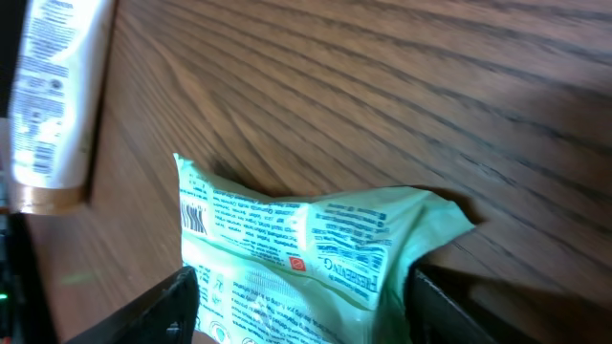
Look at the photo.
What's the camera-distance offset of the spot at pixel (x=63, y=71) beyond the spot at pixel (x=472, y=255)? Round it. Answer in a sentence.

The spot at pixel (x=63, y=71) is 15 cm farther back.

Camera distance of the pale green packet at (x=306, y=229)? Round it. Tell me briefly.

Around 10 cm.

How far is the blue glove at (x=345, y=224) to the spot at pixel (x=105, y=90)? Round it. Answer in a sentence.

There isn't a blue glove in this view.

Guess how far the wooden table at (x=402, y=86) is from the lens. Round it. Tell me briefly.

About 10 cm.

